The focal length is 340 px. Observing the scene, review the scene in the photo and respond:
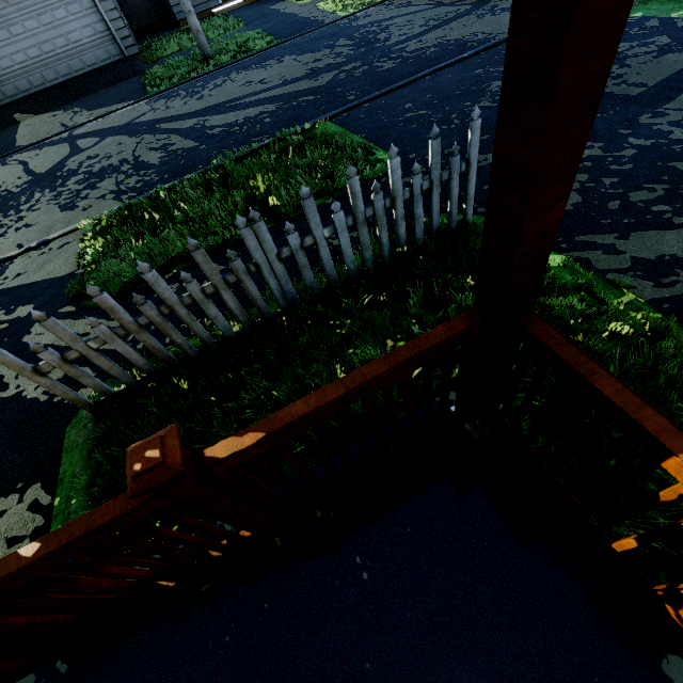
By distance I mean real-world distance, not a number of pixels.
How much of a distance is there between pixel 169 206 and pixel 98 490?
4.13 metres

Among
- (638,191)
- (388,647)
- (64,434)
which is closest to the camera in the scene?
(388,647)

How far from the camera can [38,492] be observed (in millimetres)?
2691

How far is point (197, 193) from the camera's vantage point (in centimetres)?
500

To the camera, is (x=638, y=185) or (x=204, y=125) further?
(x=204, y=125)

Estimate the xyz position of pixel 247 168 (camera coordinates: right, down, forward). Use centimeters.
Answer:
(-154, -283, 557)

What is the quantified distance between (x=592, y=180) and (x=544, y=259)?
3.53 meters

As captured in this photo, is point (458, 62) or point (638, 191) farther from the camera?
point (458, 62)

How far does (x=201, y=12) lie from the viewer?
53.6 ft

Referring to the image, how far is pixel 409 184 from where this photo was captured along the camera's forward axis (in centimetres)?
425

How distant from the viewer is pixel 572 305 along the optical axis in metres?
2.45

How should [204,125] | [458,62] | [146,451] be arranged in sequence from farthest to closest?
[204,125], [458,62], [146,451]

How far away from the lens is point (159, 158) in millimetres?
7074

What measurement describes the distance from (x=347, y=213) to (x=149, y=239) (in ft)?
8.81

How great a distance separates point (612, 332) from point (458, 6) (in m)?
11.0

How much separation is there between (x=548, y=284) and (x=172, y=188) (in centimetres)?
613

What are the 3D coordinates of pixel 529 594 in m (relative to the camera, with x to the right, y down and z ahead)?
(0.76, 1.03, 1.38)

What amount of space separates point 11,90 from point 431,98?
51.3ft

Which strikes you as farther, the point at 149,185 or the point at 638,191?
the point at 149,185

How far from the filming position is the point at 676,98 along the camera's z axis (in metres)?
4.10

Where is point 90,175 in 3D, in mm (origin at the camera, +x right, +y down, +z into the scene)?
(-5422, -3580, 7367)

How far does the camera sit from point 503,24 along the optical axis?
744 cm

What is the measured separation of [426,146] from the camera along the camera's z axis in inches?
186
